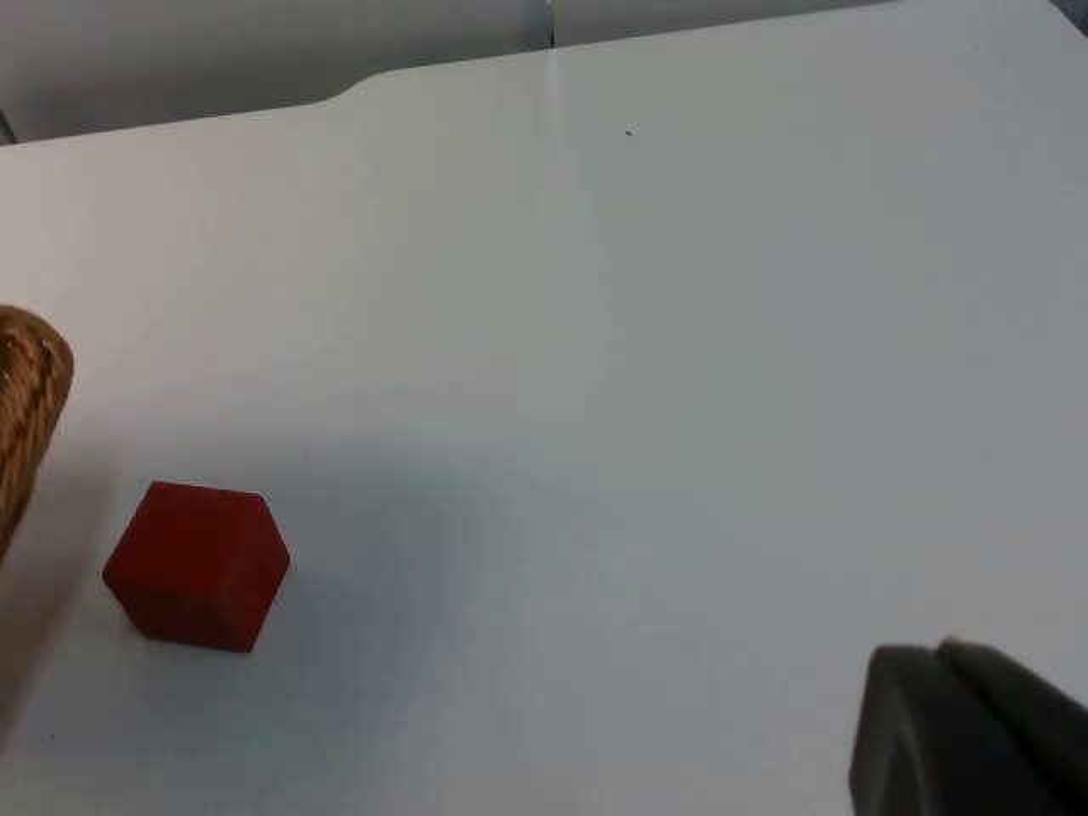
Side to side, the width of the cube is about 6.9 cm.
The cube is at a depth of 40.4 cm.
